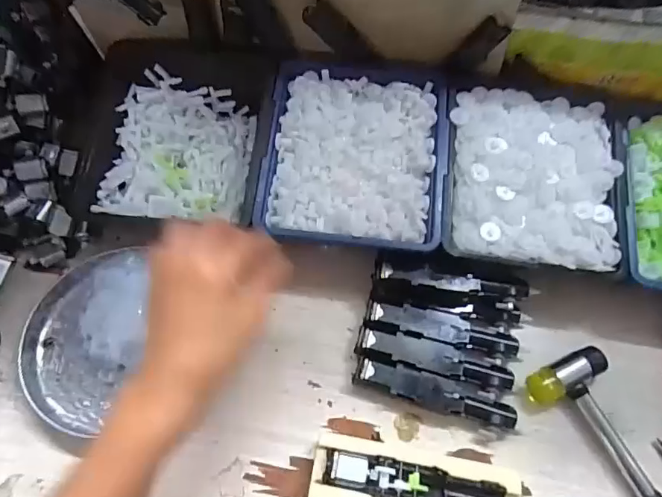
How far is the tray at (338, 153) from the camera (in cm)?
39.0
